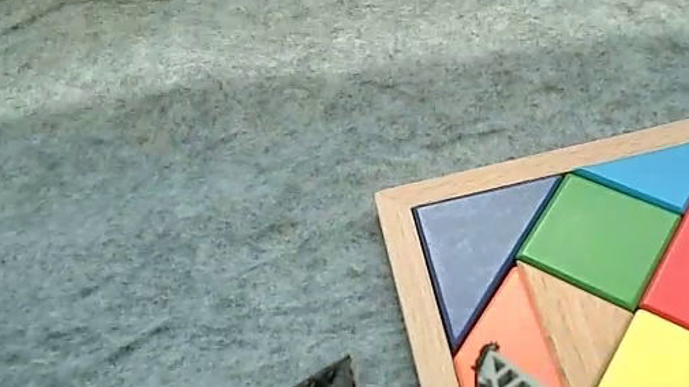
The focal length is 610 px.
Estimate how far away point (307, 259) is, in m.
0.195
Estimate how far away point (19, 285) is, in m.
0.199
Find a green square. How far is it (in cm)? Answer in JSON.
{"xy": [600, 239], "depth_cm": 17.6}
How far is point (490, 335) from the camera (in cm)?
16.8
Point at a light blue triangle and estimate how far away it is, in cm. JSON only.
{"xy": [665, 177], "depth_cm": 18.5}
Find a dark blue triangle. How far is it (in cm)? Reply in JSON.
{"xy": [474, 235], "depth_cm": 18.3}
